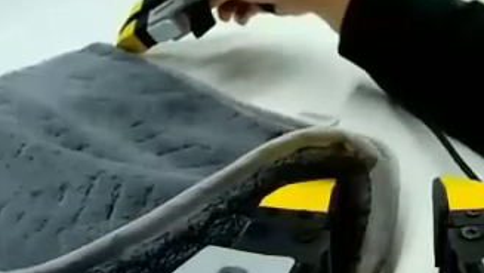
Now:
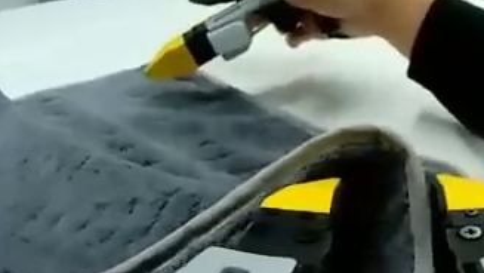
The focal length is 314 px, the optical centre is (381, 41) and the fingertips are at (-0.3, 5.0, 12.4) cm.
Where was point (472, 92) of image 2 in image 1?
[407, 71]
